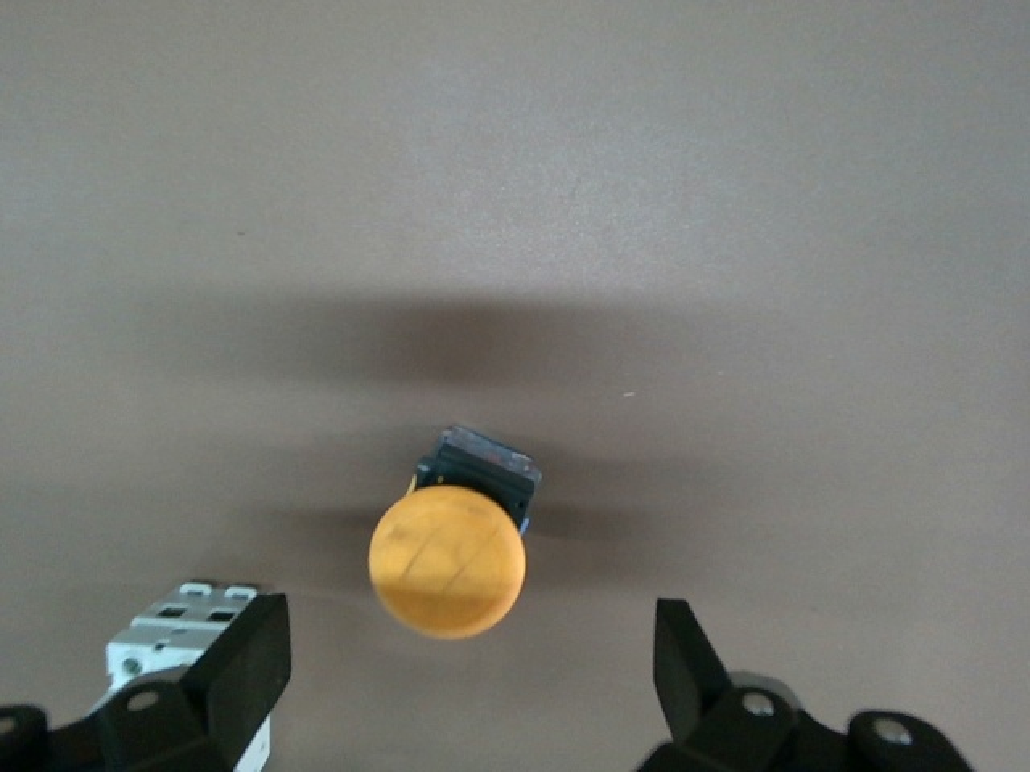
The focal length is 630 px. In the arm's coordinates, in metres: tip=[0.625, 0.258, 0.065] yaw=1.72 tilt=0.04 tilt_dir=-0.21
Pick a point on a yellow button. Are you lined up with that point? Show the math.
Yellow button: at (448, 560)
Spot straight below the gripper: (478, 615)
Offset right in the image ≈ -0.006 m
Offset up in the image ≈ 0.020 m
Image right, in the arm's axes = (cos(yaw), sin(yaw)) = (cos(1.72), sin(1.72)) = (-0.149, 0.989)
Image up, in the arm's axes = (-sin(yaw), cos(yaw)) = (-0.989, -0.149)
Move = offset right * image right + offset up * image up = -0.006 * (-0.149, 0.989) + 0.020 * (-0.989, -0.149) = (-0.019, -0.009) m
Target = tip + move = (0.625, 0.258) + (-0.019, -0.009) = (0.606, 0.249) m
Distance to move = sqrt((-0.019)^2 + (-0.009)^2) = 0.021 m
Lined up (within 0.02 m)? 0.021 >= 0.02, so no
